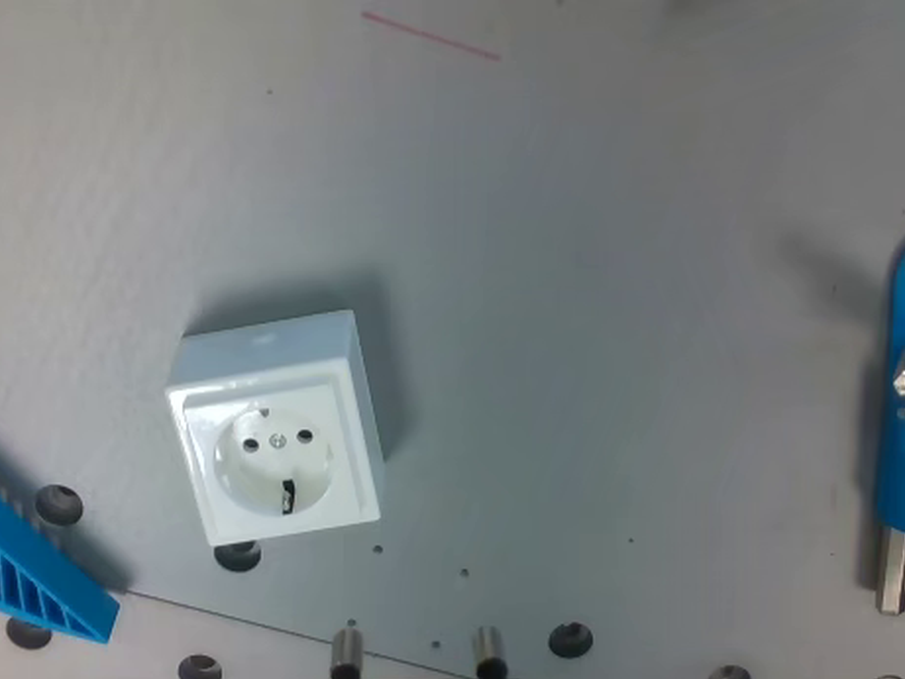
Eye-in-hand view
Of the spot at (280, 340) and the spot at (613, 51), the spot at (280, 340) is higher.
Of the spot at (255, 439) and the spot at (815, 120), the spot at (815, 120) is lower.
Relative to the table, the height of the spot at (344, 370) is 1.8in.
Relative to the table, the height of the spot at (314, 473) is 1.5in.
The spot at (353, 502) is 2.0in above the table.
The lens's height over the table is 15.7in.
